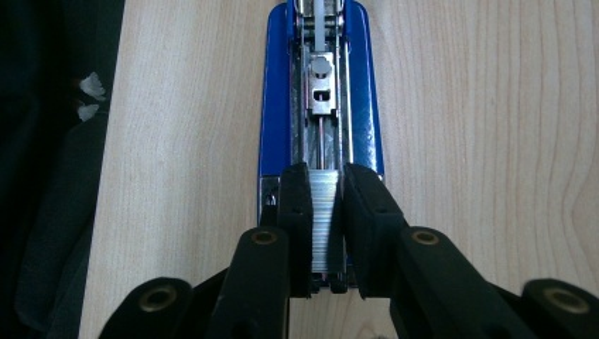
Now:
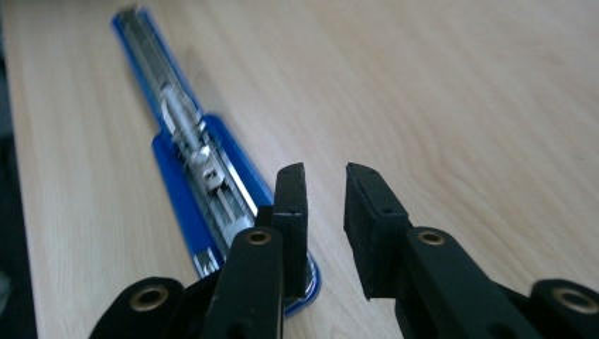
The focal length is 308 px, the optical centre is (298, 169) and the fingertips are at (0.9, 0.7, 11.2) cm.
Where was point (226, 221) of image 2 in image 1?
[314, 160]
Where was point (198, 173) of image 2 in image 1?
[308, 83]
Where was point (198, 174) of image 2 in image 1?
[308, 85]
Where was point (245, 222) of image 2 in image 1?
[330, 173]
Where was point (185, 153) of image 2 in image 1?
[304, 48]
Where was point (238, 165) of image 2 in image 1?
[355, 97]
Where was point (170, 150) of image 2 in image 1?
[288, 34]
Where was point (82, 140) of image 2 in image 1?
out of view
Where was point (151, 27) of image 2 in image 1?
out of view
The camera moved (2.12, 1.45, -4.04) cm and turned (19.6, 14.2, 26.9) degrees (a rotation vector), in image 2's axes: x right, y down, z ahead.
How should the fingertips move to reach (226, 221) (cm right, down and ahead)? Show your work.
In image 1: (314, 160)
Lens distortion: small
Corrected for the turn = (314, 160) rotated by (-19.6, -14.2, -26.9) degrees = (258, 278)
Disparity in y = 278 − 221 = 57 px
Pixels from centre = 278 − 169 = 109 px
Depth = (focal length × move down − pixels from centre × move ahead) / disparity = (308 × 1.45 − 109 × (-4.04)) / 57 = (446.6 − (-440.36)) / 57 = 886.96 / 57 = 15.6 cm
Right of the camera = (x − centre x) × depth / focal length = (226 − 298) × 15.6 / 308 = -3.6 cm
Down from the camera = (y − centre y) × depth / focal length = (221 − 169) × 15.6 / 308 = 2.6 cm
Offset = (right, down, depth) − fingertips = (-3.6, 2.6, 15.6) − (0.9, 0.7, 11.2) = (-4.5, 1.9, 4.4) cm
Between the fingers? no
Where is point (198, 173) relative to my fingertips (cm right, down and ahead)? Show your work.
In image 1: (308, 83)
Lens distortion: small
Corrected for the turn = (308, 83) rotated by (-19.6, -14.2, -26.9) degrees = (218, 209)
Disparity in y = 209 − 173 = 36 px
Pixels from centre = 209 − 169 = 40 px
Depth = (focal length × move down − pixels from centre × move ahead) / disparity = (308 × 1.45 − 40 × (-4.04)) / 36 = (446.6 − (-161.6)) / 36 = 608.2 / 36 = 16.9 cm
Right of the camera = (x − centre x) × depth / focal length = (198 − 298) × 16.9 / 308 = -5.5 cm
Down from the camera = (y − centre y) × depth / focal length = (173 − 169) × 16.9 / 308 = 0.2 cm
Offset = (right, down, depth) − fingertips = (-5.5, 0.2, 16.9) − (0.9, 0.7, 11.2) = (-6.4, -0.5, 5.7) cm
Between the fingers? no
